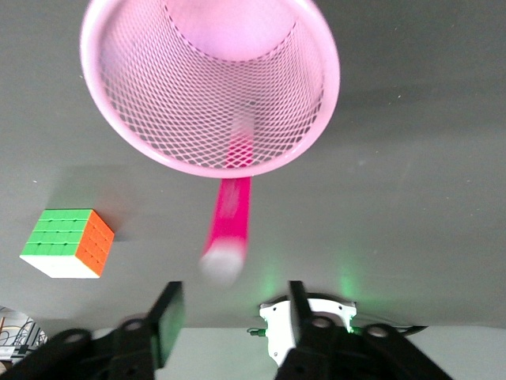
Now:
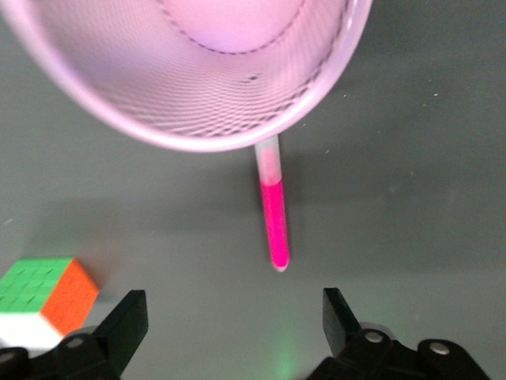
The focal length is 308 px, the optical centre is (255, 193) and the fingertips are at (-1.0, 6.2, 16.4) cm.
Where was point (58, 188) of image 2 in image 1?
[78, 157]
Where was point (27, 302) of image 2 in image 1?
[62, 246]
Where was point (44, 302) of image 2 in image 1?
[77, 247]
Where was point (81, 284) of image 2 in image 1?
[100, 230]
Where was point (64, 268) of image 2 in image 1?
[86, 219]
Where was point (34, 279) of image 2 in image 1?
[63, 227]
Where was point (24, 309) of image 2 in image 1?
[62, 253]
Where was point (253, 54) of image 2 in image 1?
[247, 64]
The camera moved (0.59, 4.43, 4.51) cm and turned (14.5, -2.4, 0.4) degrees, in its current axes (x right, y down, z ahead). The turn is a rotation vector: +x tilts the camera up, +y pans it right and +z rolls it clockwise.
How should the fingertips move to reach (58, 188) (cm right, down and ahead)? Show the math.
Same point in image 1: (78, 157)
Lens distortion: small
Corrected for the turn = (78, 157) rotated by (-14.5, 2.4, -0.4) degrees = (94, 236)
Parallax in y = 236 − 188 = 48 px
Pixels from centre = 236 − 193 = 43 px
Depth = (focal length × move down − pixels from centre × move ahead) ÷ parallax = (308 × 4.43 − 43 × 4.51) ÷ 48 = (1364.44 − 193.93) ÷ 48 = 1170.51 ÷ 48 = 24.4 cm
Right of the camera ≈ -15.8 cm
Down from the camera ≈ -0.4 cm
From the fingertips = (right, down, depth) − fingertips = (-15.8, -0.4, 24.4) − (-1.0, 6.2, 16.4) = (-14.8, -6.6, 8.0) cm
Between the fingers? no
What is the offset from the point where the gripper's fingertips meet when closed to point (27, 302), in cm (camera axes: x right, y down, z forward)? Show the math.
Same point in image 1: (62, 246)
Lens distortion: small
Corrected for the turn = (62, 246) rotated by (-14.5, 2.4, -0.4) degrees = (66, 331)
Parallax in x = 66 − 27 = 39 px
Pixels from centre = 66 − 255 = -189 px
Depth = (focal length × move right − pixels from centre × move ahead) ÷ parallax = (308 × 0.59 − (-189) × 4.51) ÷ 39 = (181.72 − (-852.39)) ÷ 39 = 1034.11 ÷ 39 = 26.5 cm
Right of the camera ≈ -19.9 cm
Down from the camera ≈ 9.4 cm
From the fingertips = (right, down, depth) − fingertips = (-19.9, 9.4, 26.5) − (-1.0, 6.2, 16.4) = (-18.9, 3.2, 10.1) cm
Between the fingers? no
